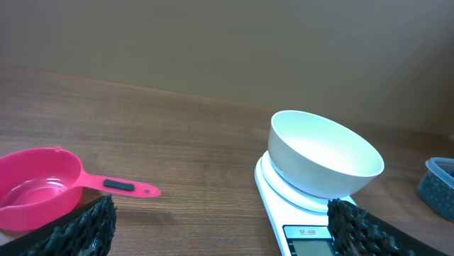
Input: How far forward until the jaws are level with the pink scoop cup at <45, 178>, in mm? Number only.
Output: 150
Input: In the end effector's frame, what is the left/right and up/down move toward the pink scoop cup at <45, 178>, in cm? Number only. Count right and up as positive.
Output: (-22.0, -10.3)
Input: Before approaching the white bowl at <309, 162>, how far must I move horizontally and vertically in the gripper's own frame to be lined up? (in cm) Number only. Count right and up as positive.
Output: (10.1, -8.8)
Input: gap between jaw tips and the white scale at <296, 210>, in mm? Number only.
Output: 250
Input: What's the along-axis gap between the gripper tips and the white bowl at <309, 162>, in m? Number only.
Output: 0.163
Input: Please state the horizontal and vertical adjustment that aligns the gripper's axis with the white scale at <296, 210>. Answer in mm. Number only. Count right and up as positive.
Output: (95, -165)
